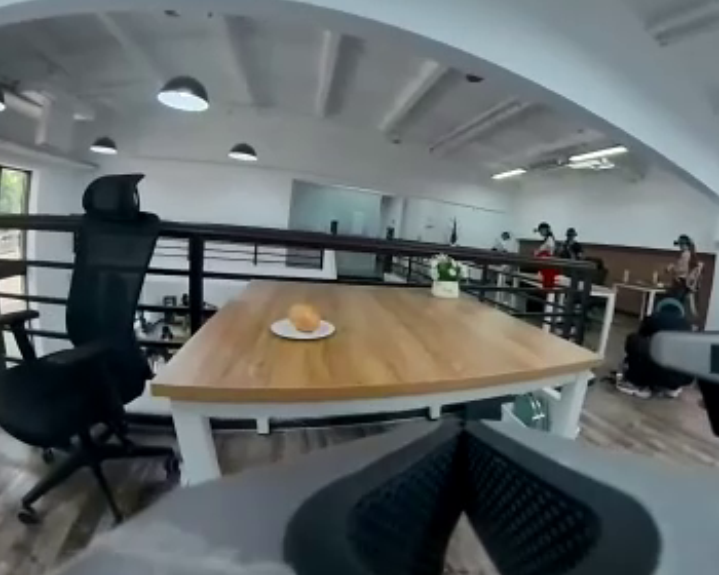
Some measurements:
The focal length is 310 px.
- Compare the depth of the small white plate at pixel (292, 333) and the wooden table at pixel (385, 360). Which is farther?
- the small white plate
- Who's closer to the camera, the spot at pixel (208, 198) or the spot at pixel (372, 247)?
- the spot at pixel (372, 247)
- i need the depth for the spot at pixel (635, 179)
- ~3.80 m
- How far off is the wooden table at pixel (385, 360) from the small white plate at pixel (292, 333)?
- ~0.24 m
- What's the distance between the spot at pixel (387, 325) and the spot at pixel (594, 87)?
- ~2.40 m
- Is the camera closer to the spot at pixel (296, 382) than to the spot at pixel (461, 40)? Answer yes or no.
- yes
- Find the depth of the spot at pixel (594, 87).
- ~1.59 m
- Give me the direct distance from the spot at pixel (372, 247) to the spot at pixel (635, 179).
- ~5.44 m
